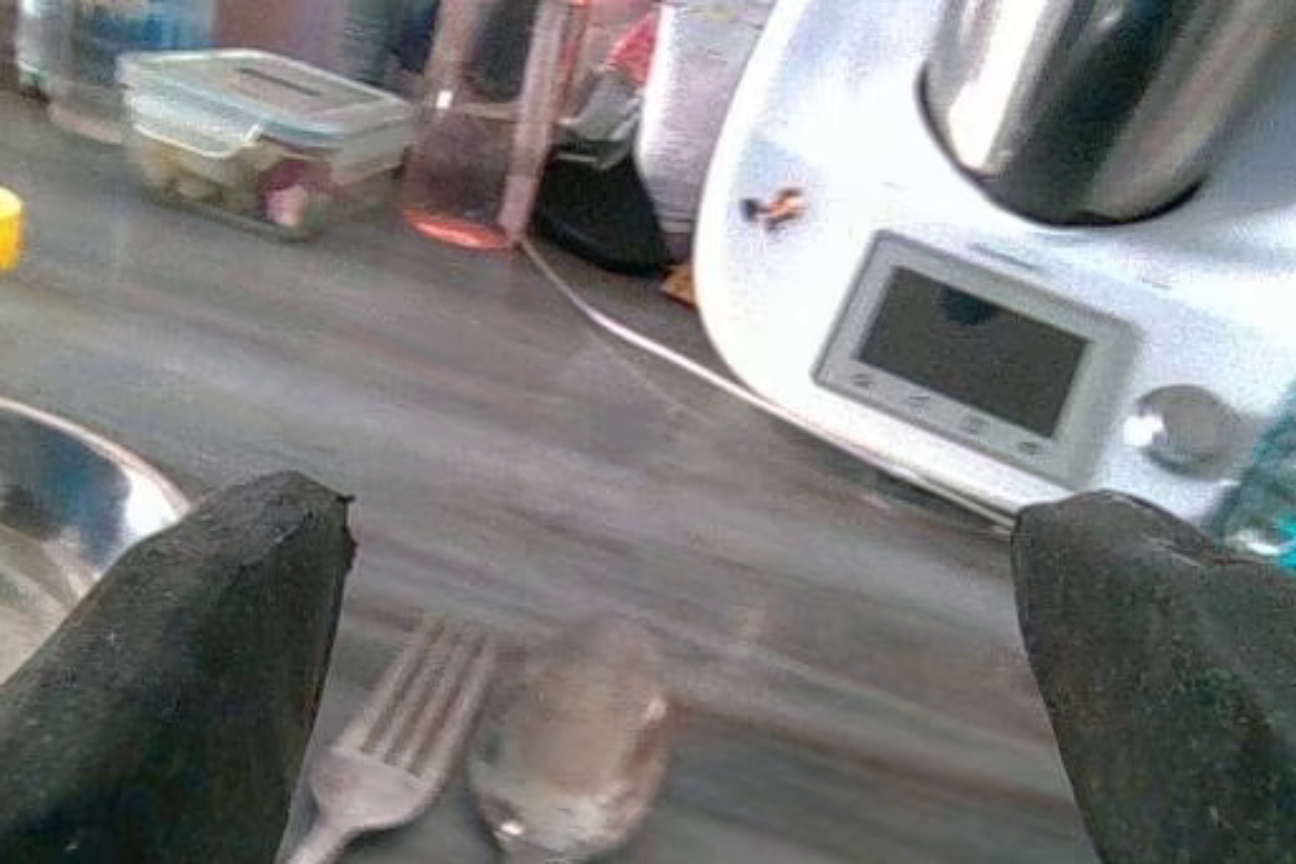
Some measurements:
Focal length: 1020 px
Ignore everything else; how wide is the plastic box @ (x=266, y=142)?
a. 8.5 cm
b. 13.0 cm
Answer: b
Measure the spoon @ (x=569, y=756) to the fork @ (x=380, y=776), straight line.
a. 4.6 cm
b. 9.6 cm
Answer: a
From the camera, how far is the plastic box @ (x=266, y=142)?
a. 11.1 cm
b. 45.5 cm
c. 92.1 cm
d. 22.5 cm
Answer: b
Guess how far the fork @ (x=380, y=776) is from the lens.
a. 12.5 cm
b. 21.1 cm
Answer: b
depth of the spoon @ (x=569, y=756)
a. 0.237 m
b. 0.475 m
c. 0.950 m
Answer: a
